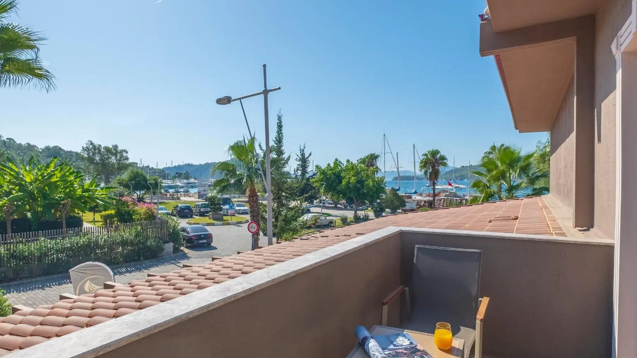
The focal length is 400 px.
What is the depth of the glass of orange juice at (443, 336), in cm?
280.1
